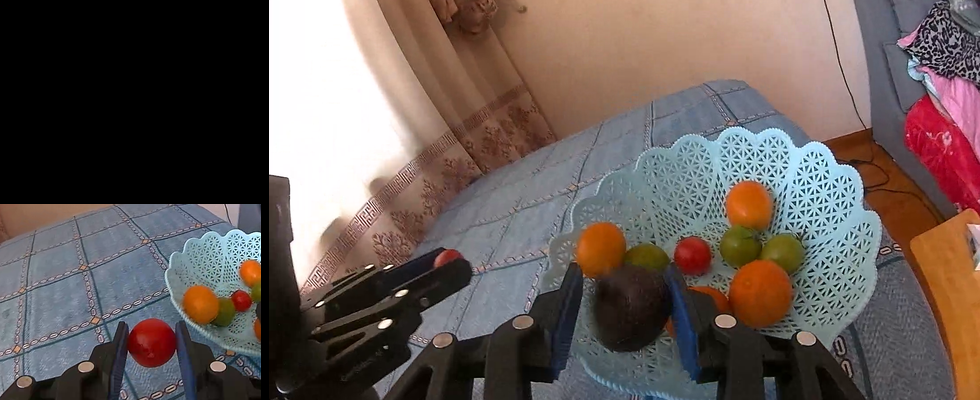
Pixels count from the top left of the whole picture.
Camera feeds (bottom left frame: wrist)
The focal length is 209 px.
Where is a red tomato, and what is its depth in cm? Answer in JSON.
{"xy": [151, 342], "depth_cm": 10.8}
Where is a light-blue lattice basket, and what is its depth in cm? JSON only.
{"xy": [207, 254], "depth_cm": 29.9}
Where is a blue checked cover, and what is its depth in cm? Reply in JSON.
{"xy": [35, 287], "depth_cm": 33.2}
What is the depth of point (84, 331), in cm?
25.9
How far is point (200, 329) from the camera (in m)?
0.169
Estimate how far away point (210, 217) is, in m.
0.463
